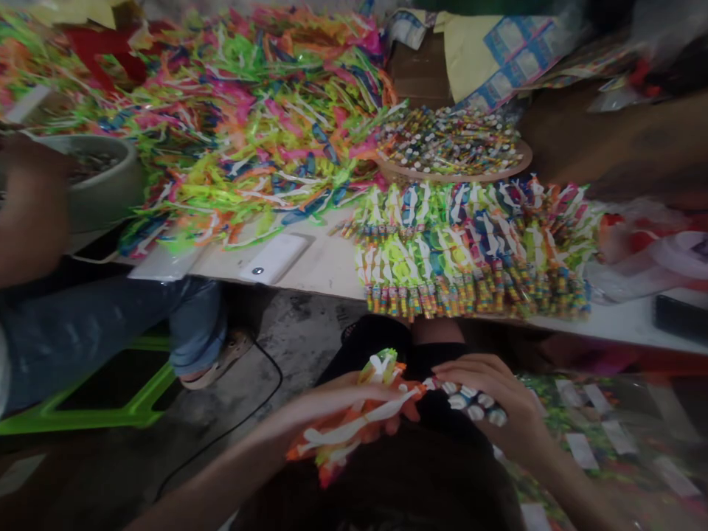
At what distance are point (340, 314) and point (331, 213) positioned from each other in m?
0.60

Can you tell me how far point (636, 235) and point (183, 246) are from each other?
0.99m

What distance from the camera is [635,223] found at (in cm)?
48.7

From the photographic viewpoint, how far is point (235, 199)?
59.3 centimetres

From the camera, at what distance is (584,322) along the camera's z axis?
0.36 m

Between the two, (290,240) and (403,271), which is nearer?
(403,271)

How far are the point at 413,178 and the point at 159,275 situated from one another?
0.58 meters

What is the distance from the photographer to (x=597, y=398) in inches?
22.84

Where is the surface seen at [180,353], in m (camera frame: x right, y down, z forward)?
(-0.515, 0.354, 0.757)

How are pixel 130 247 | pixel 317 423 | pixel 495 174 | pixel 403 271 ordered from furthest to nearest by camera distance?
1. pixel 130 247
2. pixel 495 174
3. pixel 403 271
4. pixel 317 423

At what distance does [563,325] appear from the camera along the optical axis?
0.36 m

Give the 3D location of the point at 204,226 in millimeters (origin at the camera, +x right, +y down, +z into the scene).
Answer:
(-325, -115, 551)

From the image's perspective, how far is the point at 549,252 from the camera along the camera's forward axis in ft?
1.27

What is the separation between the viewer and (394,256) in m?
0.43

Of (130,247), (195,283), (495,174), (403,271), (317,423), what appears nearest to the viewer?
(317,423)

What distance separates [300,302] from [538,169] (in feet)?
3.30

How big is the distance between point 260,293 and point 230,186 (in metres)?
0.59

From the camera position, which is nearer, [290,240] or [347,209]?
[290,240]

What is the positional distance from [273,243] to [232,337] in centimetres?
60.2

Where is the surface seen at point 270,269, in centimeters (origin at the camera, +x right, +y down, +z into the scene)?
(-15.5, 0.9, 45.8)

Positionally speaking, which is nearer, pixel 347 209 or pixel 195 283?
pixel 347 209

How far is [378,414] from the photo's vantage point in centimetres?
21.2

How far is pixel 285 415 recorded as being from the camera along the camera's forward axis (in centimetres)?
22.5
